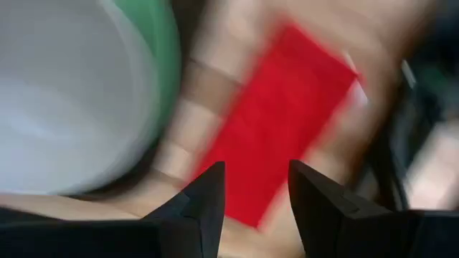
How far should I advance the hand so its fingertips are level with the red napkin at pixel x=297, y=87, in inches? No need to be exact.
7 inches.

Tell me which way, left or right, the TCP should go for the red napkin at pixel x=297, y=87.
Right.

